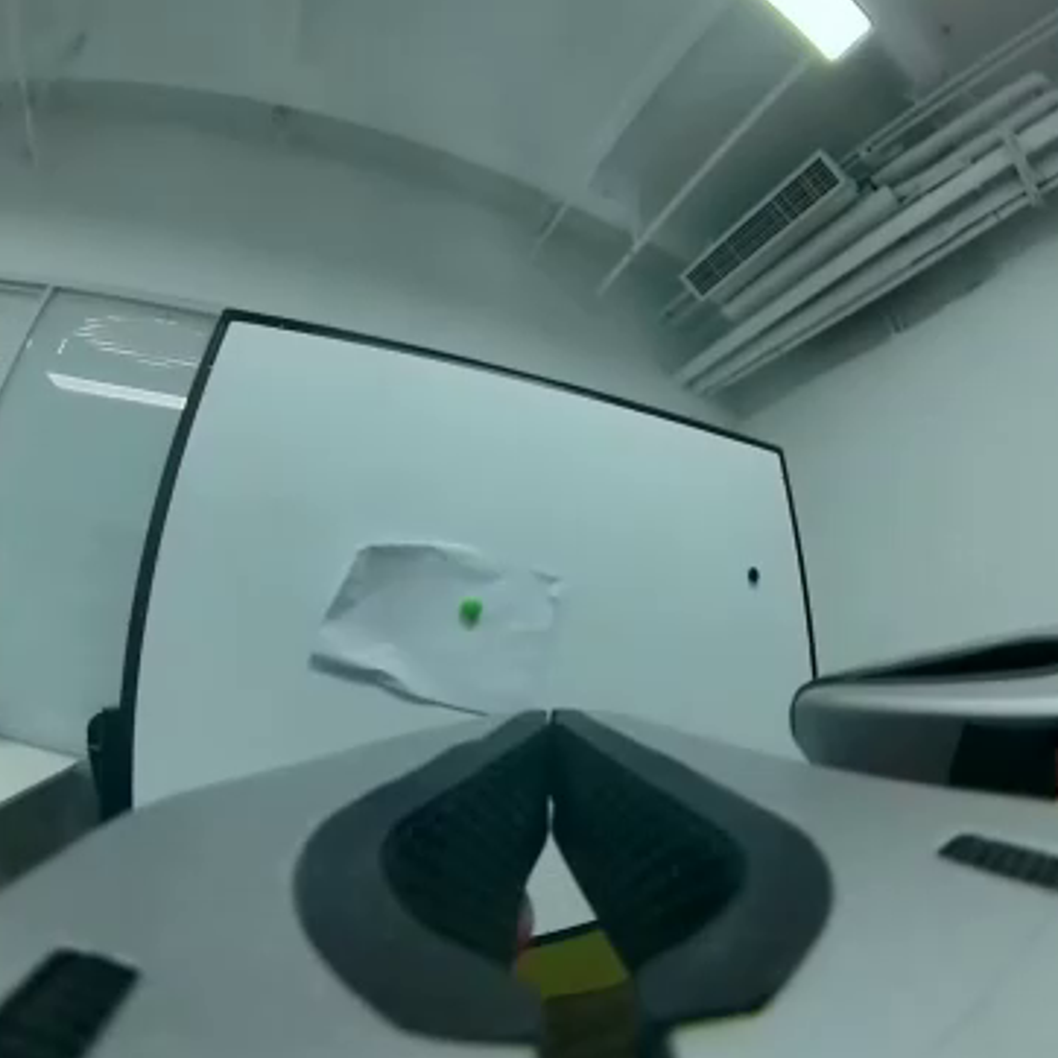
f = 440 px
How far off is the whiteboard near [322, 448] from whoever took this picture, in mm?
551 millimetres
Report the longest visible dimension of the paper. (in mm)
299 millimetres
How far from the camera would you say the paper is, in mm?
521 millimetres
